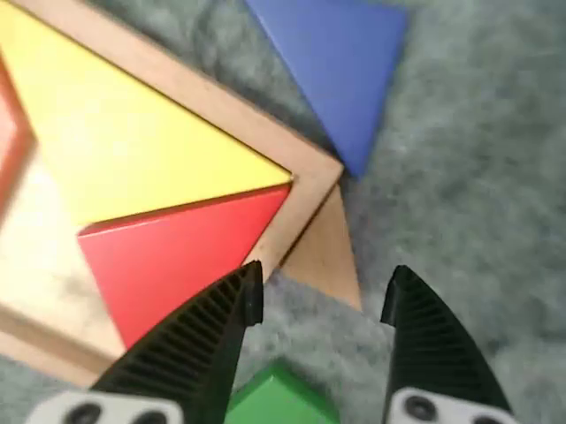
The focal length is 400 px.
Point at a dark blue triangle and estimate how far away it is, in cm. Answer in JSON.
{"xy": [340, 66], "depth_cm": 11.1}
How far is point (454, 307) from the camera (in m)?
0.15
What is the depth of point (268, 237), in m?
0.13
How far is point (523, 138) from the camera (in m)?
0.13
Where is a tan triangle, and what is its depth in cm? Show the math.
Location: (323, 251)
Edges: (284, 260), (350, 247)
Span in pixels = √((350 - 284)² + (260 - 247)²) = 67 px
Physical span ≈ 2.3 cm
Depth = focal length × physical span / span in pixels = 400 × 2.3 / 67 = 13.7 cm
